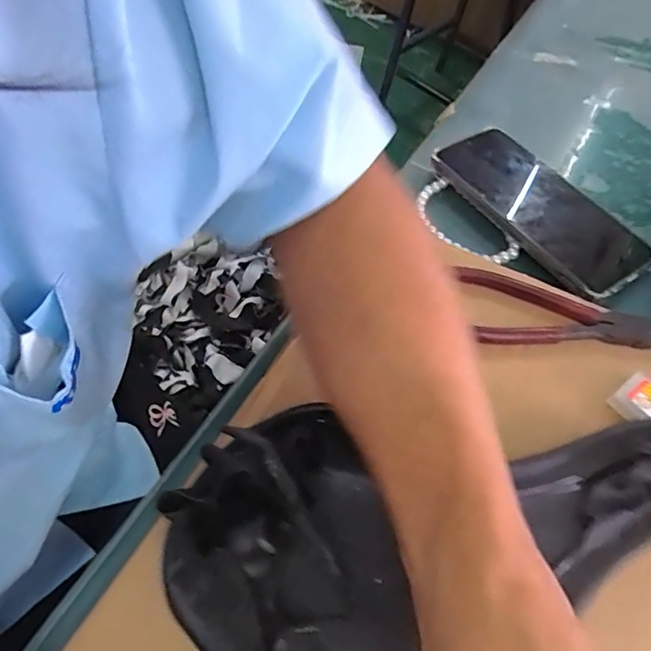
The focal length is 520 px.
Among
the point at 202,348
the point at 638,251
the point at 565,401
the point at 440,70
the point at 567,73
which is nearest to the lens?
the point at 565,401

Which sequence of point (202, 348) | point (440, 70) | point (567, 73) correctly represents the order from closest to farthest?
point (567, 73)
point (202, 348)
point (440, 70)

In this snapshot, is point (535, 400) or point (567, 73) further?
point (567, 73)

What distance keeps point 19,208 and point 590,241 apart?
13.30 inches

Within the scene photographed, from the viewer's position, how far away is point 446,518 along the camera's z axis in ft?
0.498

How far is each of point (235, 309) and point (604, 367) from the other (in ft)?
2.876

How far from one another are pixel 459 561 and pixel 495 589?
0.012 metres

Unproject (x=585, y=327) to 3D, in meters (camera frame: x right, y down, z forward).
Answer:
(0.158, 0.001, 0.317)

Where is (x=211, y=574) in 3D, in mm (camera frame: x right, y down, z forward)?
(-44, 97, 201)

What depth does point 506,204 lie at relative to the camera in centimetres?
37.4

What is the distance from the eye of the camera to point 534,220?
1.200 ft

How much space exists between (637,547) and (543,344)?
0.125m

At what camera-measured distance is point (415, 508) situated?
6.31 inches

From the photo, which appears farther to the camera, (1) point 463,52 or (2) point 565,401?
(1) point 463,52

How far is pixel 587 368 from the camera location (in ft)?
1.006

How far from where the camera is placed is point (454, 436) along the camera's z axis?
0.541 feet

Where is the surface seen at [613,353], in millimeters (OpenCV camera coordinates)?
(175, 17, 315)

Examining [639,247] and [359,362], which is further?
[639,247]

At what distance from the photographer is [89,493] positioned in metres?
0.369

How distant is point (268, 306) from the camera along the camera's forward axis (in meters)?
1.129

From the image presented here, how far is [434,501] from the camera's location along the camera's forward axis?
0.158 metres

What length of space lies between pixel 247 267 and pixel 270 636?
0.983 meters

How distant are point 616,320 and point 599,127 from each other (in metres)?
0.236
